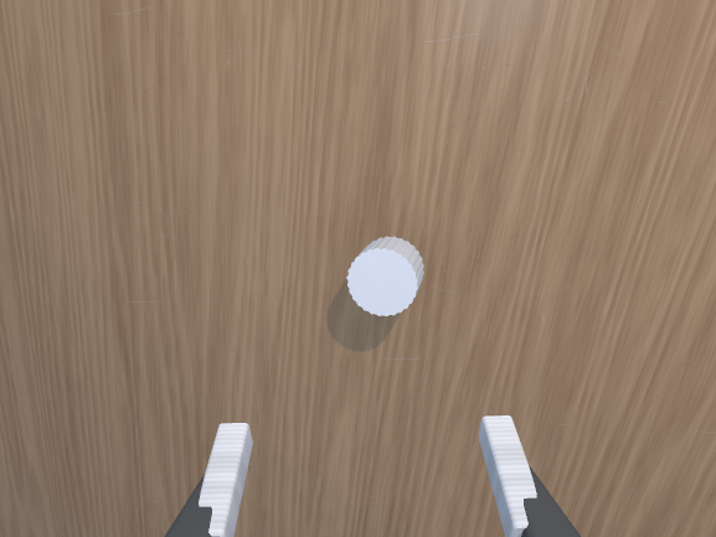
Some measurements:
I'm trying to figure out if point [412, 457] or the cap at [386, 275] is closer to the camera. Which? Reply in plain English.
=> Measured from the camera, the closer of point [412, 457] and the cap at [386, 275] is the cap at [386, 275].
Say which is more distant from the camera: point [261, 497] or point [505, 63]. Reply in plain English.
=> Of point [261, 497] and point [505, 63], the one with the larger depth is point [261, 497].
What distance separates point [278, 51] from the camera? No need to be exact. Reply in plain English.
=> In camera coordinates, point [278, 51] has a depth of 0.24 m.
